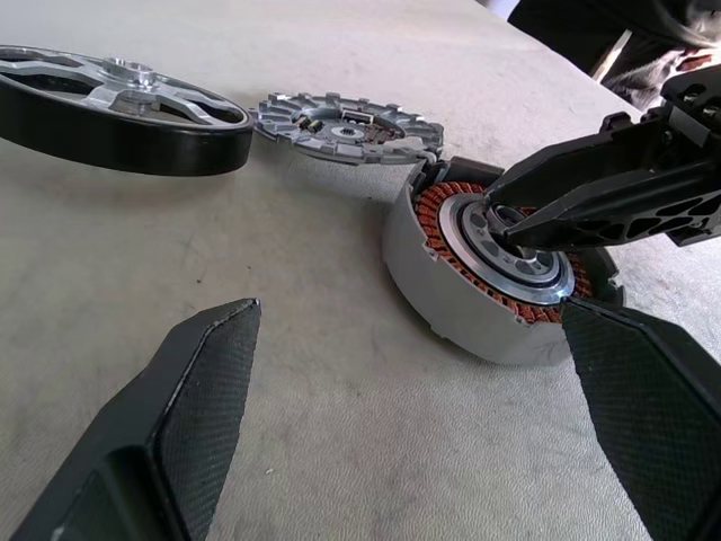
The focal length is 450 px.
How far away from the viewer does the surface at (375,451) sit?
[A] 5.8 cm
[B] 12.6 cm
[B] 12.6 cm

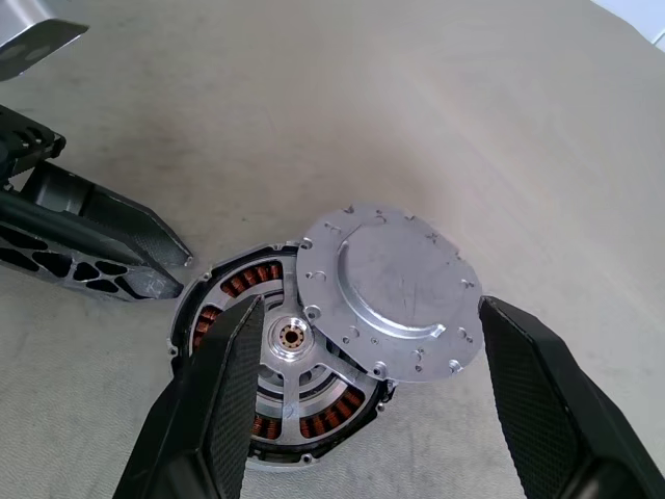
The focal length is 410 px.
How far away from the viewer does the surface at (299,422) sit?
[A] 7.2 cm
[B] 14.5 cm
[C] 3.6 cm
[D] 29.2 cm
[B] 14.5 cm

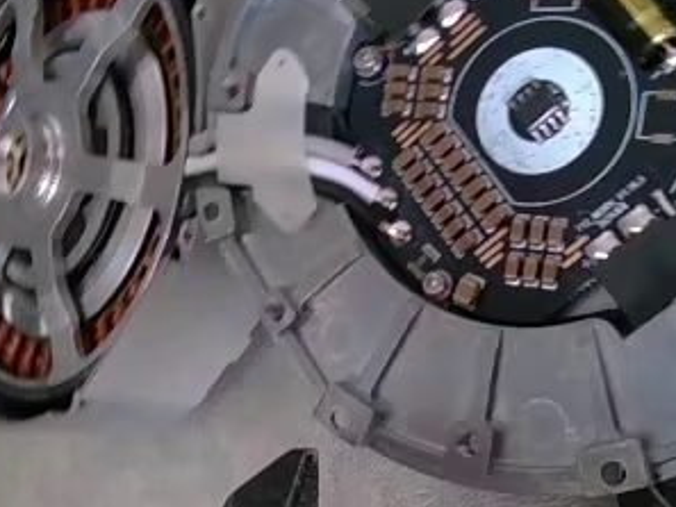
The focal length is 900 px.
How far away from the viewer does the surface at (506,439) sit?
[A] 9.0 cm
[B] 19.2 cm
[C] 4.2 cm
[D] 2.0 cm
[A] 9.0 cm

